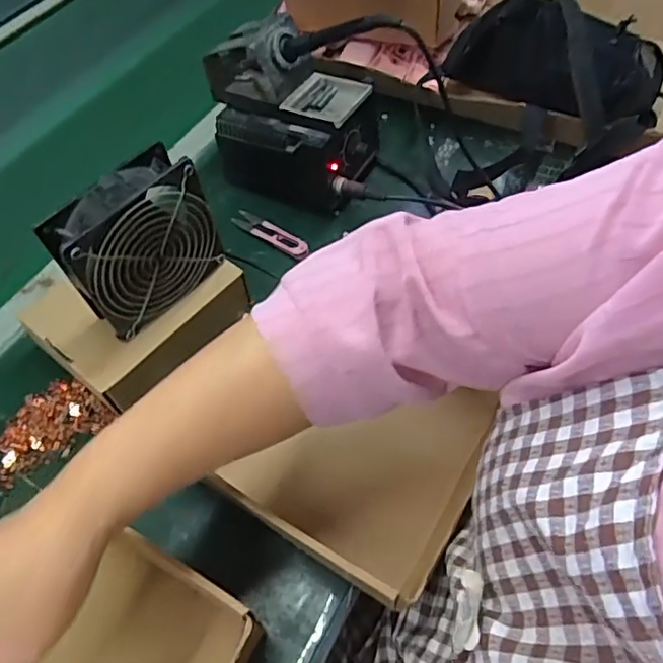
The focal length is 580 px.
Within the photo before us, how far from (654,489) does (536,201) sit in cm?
14.8

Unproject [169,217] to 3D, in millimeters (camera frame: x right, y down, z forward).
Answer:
(-127, -90, 455)

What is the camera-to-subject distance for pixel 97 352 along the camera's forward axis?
488 millimetres

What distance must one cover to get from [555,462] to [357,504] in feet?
0.72

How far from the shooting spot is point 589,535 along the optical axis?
223mm

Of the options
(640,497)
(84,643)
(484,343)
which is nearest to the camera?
(640,497)

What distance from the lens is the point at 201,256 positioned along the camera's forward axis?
50.4 cm

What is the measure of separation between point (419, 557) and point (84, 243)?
338 millimetres

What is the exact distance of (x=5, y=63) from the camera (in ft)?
2.90

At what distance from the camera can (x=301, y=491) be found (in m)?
0.45

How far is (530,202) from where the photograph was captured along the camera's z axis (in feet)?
0.96

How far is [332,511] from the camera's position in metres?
0.45

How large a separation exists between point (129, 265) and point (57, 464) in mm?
183

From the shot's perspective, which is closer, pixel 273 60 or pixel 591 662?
pixel 591 662

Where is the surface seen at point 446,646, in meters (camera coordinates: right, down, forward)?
(0.076, 0.208, 0.382)

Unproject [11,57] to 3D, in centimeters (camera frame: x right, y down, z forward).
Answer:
(-49.2, -42.1, 89.0)

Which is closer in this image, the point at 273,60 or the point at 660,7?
the point at 273,60

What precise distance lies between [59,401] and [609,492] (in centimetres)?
46.0

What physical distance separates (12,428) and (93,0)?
793mm

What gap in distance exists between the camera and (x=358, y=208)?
637mm

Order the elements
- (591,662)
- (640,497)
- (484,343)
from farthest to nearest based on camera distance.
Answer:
(484,343) > (591,662) > (640,497)

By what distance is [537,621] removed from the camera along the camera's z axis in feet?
0.90
